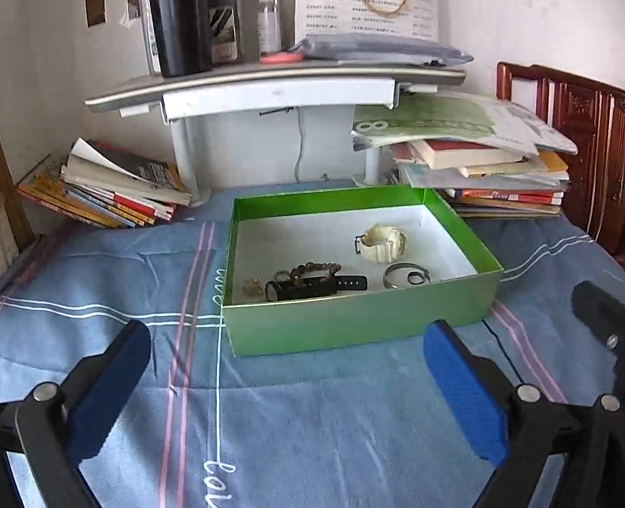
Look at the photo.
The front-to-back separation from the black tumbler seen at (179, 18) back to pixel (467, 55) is 7 cm.
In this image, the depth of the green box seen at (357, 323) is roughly 31 cm.
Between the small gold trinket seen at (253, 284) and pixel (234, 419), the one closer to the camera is pixel (234, 419).
